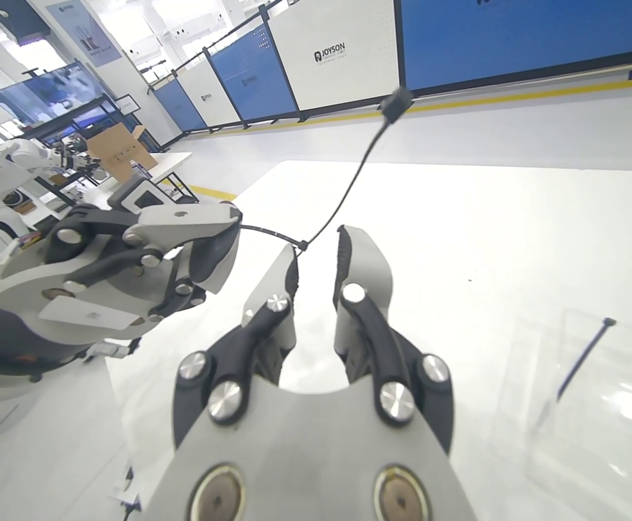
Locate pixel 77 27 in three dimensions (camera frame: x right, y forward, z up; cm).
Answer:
(-348.9, 308.1, 319.4)

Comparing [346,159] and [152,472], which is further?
[346,159]

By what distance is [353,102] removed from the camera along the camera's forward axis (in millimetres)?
2442

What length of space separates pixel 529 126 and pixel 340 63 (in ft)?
5.70

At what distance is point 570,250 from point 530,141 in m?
1.60

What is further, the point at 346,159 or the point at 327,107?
the point at 327,107

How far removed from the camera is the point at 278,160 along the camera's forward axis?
2.29 metres

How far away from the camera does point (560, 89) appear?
1.52 metres

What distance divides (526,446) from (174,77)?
203.22 inches

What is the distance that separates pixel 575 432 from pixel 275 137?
3101mm

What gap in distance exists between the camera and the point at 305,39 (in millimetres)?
2203

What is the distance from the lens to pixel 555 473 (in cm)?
15.0

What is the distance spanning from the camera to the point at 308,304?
0.30 m

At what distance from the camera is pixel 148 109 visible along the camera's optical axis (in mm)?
3963

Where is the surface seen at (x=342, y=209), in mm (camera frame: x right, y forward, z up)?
(44, 409, 75)

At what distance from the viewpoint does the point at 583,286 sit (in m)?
0.21

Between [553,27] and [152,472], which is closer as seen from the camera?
[152,472]

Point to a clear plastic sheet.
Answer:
[548, 375]

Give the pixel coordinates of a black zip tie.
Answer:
(346, 190)
